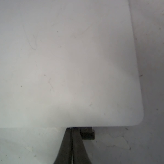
Q: What distance is the wireless mouse receiver at <88, 134> from the camera at, in mm? No need to be exact. Format: JSON
A: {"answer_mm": 96}
Q: how far the laptop at <41, 63> from the wireless mouse receiver at <88, 134>
(Unit: mm) No need to be exact. Format: JSON
A: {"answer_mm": 82}
Q: Could you estimate how far the laptop at <41, 63> is from the camera, in mm? No need to be exact. Format: JSON
A: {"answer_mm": 88}
